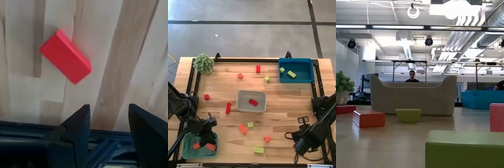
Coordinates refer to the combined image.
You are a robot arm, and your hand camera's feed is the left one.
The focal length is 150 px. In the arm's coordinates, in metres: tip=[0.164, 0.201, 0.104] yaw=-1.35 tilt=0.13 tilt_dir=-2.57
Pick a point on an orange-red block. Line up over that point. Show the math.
Orange-red block: at (66, 57)
Going straight down, the gripper lands at: (100, 59)
Offset right in the picture: about -0.042 m
Offset up in the picture: about 0.014 m
Picture right, in the arm's axes = (cos(yaw), sin(yaw)) = (cos(-1.35), sin(-1.35)) = (0.219, -0.976)
Picture up, in the arm's axes = (-sin(yaw), cos(yaw)) = (0.976, 0.219)
Move = offset right * picture right + offset up * picture up = -0.042 * (0.219, -0.976) + 0.014 * (0.976, 0.219) = (0.004, 0.044) m
New position = tip + move = (0.164, 0.201) + (0.004, 0.044) = (0.168, 0.245) m
Length of the move = sqrt(0.004^2 + 0.044^2) = 0.044 m
Lined up before the move (within 0.02 m)? 0.044 >= 0.02, so no
